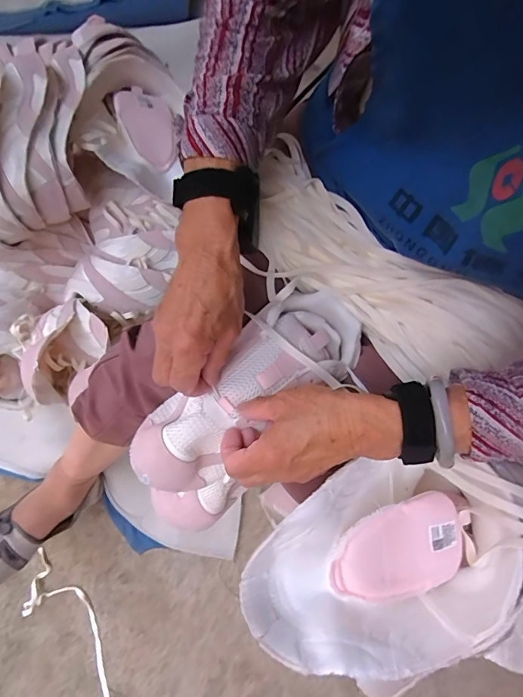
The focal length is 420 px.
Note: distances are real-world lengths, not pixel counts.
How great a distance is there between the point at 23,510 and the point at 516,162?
0.710 meters

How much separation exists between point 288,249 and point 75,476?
454 mm

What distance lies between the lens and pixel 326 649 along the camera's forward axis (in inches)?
12.56

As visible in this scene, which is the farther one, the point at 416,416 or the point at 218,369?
the point at 218,369

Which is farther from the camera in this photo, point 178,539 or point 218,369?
point 178,539

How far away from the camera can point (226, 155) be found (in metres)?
0.313

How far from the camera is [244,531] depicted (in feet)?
2.407

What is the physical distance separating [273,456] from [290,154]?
1.010 ft

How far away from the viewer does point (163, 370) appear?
0.342m

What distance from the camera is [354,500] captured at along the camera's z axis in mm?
373

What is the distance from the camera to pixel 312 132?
1.336ft

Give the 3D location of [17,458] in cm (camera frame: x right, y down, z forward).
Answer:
(-43.0, 19.3, 74.3)

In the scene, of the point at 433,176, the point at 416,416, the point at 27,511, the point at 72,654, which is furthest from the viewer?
the point at 72,654

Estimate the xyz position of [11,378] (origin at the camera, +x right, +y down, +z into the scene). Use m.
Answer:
(-0.388, 0.046, 0.656)

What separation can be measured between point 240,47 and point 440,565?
44.8cm

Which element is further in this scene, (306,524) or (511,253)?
(306,524)

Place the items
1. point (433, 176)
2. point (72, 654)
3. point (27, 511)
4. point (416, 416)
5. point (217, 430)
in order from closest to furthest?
1. point (416, 416)
2. point (433, 176)
3. point (217, 430)
4. point (27, 511)
5. point (72, 654)

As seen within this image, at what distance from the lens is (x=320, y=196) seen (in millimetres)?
424

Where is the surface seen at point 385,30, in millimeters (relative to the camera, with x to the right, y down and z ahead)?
(74, -191, 254)

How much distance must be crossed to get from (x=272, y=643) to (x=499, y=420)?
0.761 feet

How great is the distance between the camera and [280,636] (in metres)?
0.324

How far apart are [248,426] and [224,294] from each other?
12.7cm

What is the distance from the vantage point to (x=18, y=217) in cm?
57.1
